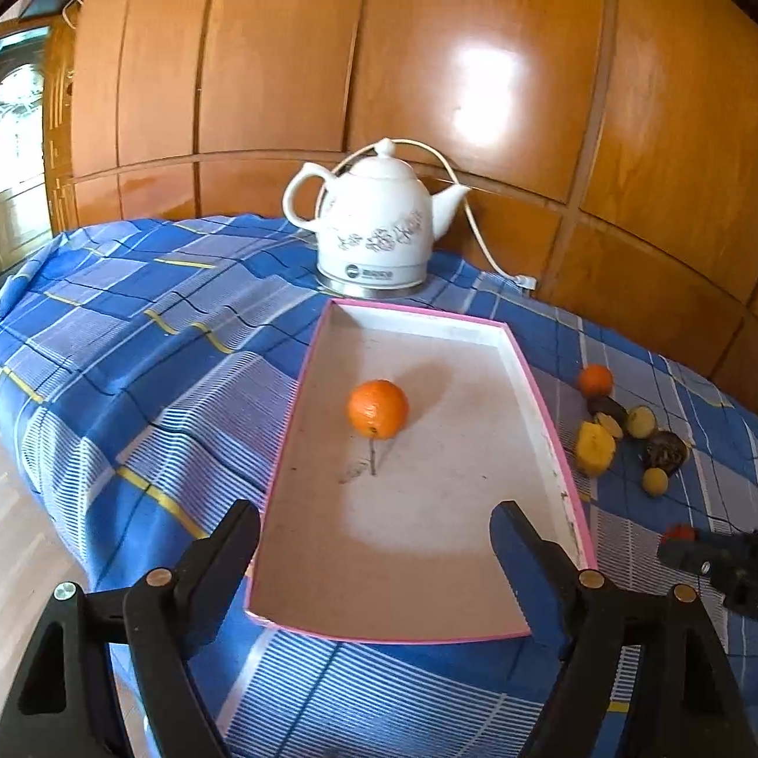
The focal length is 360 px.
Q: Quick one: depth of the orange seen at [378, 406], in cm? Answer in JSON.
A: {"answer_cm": 24}
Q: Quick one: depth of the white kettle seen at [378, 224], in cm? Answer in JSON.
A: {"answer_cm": 37}
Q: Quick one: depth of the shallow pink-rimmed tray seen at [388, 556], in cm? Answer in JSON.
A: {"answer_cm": 19}
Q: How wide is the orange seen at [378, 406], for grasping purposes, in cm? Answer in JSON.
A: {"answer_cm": 4}
